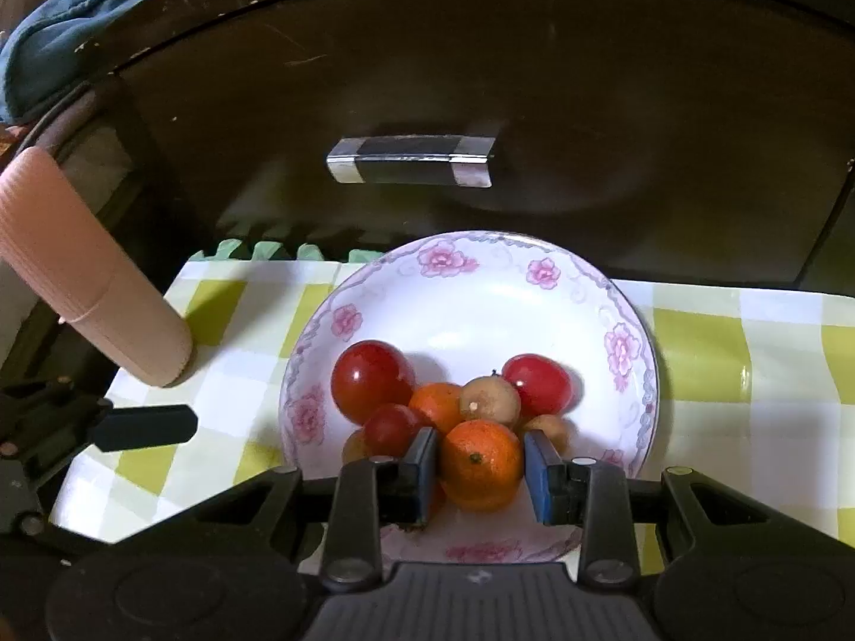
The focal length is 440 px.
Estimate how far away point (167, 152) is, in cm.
26.2
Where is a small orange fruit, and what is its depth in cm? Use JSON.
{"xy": [480, 456], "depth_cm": 14.3}
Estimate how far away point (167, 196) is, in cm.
30.7
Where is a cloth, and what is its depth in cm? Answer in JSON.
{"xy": [793, 397], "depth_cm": 19.8}
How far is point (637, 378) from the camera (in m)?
0.198
